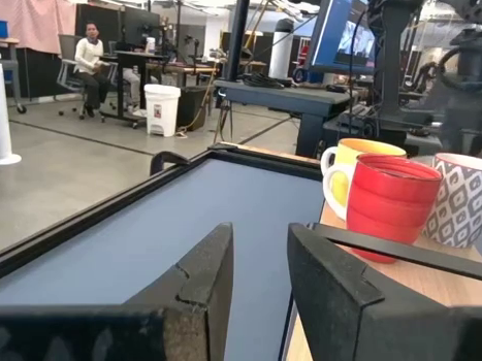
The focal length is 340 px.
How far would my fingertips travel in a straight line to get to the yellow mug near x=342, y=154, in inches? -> 14.5
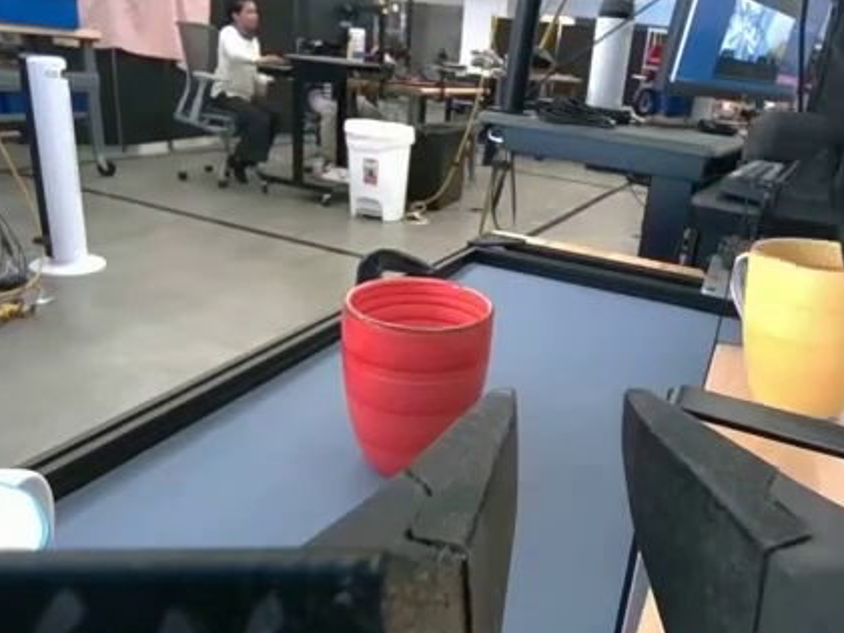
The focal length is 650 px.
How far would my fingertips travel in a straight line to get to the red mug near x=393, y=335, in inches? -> 10.0
